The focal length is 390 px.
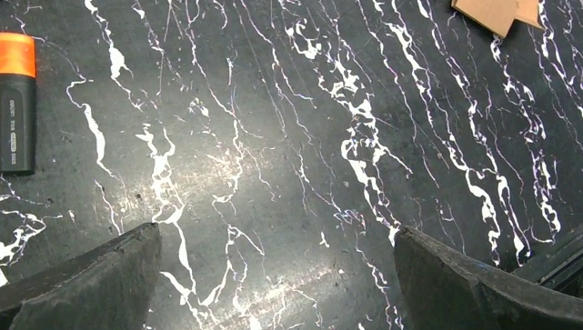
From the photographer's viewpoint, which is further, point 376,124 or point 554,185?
point 554,185

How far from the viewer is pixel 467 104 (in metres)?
0.498

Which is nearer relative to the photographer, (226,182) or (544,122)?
(226,182)

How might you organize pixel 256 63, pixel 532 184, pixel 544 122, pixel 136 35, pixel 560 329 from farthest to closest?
1. pixel 544 122
2. pixel 532 184
3. pixel 256 63
4. pixel 136 35
5. pixel 560 329

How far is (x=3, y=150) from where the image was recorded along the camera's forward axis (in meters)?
0.279

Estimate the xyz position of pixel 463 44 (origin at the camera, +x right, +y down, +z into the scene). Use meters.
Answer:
(0.222, -0.156, 0.520)

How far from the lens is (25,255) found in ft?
0.909

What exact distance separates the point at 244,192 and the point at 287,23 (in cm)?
18.6

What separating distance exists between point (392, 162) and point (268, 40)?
0.183 metres

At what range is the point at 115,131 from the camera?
32.3cm

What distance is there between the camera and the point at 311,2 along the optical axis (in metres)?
0.435

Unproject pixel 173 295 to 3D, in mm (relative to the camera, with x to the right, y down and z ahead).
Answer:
(-96, 106, 311)

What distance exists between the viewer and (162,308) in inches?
12.04

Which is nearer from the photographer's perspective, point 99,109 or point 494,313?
point 494,313

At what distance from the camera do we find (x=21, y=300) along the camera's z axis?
74 millimetres

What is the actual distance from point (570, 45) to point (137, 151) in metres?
0.654

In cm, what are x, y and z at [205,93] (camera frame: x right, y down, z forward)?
(-7.9, -6.5, 36.2)

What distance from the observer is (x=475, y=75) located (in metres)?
0.515

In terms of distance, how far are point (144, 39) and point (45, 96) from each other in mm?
96

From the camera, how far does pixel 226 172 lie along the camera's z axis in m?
0.353

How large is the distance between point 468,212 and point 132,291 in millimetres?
426

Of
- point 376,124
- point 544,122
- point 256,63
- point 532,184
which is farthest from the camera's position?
point 544,122

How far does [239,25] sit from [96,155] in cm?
18.5
